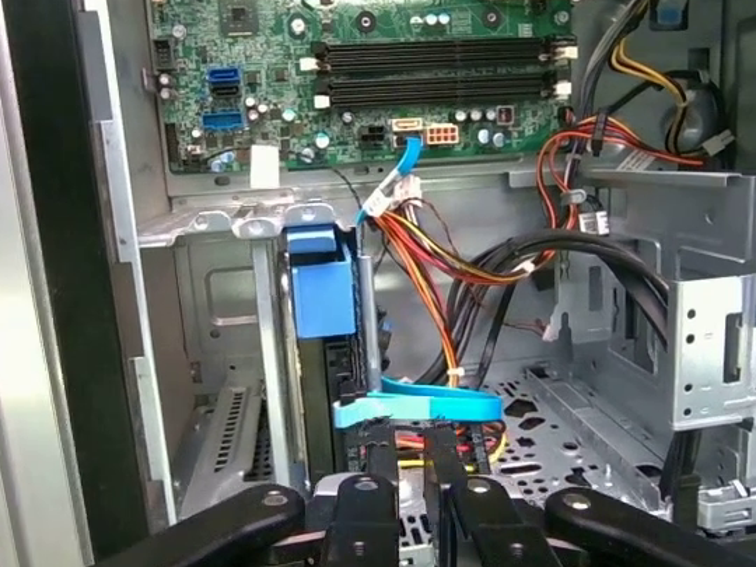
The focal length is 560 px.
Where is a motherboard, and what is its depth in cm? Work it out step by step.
Pixel: (331, 32)
Edge pixels: (153, 38), (570, 27)
Apparent size = √((570 - 153)² + (38 - 27)²) = 417 px
Actual size ≈ 24.6 cm
Distance from the camera = focal length × actual size / apparent size = 560 × 24.6 / 417 = 33.0 cm
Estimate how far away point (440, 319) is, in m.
0.297
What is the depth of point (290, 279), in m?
0.199
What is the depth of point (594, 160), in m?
0.334
